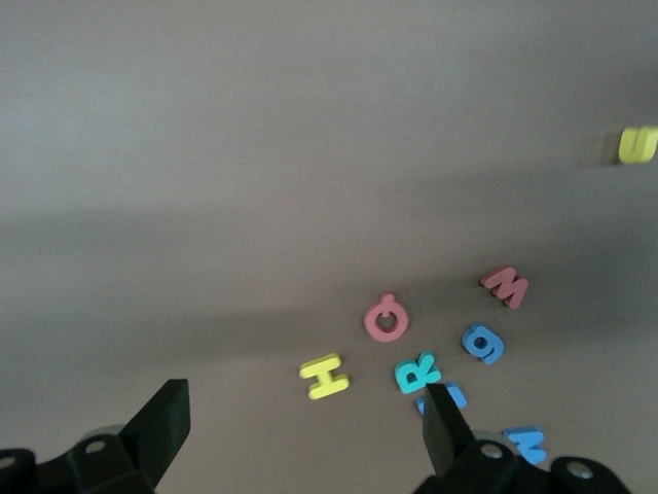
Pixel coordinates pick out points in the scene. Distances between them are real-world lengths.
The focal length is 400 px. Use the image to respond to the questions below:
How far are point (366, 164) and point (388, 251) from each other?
2.64 inches

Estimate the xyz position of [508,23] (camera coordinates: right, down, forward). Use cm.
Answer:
(12.0, -15.6, 26.9)

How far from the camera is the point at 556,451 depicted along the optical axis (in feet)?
1.156

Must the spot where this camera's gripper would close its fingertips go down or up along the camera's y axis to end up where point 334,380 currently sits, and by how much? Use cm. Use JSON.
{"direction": "down", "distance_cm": 4.1}

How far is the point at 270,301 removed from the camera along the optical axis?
0.305 metres

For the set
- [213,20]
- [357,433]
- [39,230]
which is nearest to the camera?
[213,20]

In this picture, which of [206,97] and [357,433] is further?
[357,433]

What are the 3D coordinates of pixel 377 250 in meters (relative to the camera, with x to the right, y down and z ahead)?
(0.034, -0.001, 0.301)

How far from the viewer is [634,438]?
13.94 inches

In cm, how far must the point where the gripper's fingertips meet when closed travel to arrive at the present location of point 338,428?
19.1

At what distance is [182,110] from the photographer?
0.886 ft

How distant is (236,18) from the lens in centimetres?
25.9

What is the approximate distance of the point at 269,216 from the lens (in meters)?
0.290

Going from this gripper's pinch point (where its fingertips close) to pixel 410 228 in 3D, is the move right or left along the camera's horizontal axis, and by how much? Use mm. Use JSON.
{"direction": "right", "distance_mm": 69}

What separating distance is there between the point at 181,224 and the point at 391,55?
18.9 centimetres

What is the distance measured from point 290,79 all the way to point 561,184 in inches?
8.40

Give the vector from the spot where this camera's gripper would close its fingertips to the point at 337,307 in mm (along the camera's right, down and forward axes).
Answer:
(15, -19, 145)

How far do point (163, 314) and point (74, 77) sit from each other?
0.568 feet

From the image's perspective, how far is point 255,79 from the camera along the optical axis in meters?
0.268

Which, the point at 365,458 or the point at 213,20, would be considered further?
the point at 365,458

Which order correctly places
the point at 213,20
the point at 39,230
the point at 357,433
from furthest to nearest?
the point at 357,433 → the point at 39,230 → the point at 213,20

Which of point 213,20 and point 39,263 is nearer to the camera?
point 213,20

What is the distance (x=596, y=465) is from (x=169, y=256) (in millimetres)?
273

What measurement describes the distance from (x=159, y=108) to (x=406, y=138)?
171mm

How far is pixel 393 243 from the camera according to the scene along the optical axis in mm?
300

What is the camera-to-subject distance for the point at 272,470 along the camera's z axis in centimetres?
33.9

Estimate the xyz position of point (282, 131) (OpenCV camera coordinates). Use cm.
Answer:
(-3.5, -8.4, 27.7)
